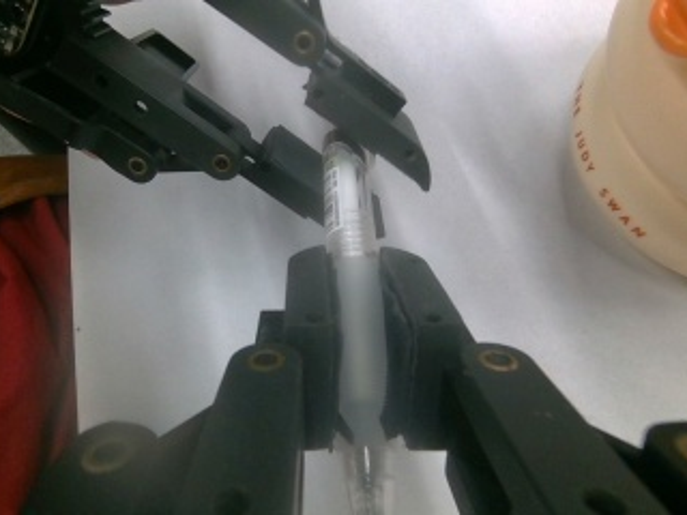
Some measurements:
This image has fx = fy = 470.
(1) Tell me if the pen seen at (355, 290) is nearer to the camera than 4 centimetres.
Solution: no
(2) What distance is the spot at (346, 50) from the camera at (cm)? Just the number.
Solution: 11.6
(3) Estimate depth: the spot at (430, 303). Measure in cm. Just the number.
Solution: 7.9
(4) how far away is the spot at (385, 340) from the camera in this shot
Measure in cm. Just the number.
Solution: 8.6
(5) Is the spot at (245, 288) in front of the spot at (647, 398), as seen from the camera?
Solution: no
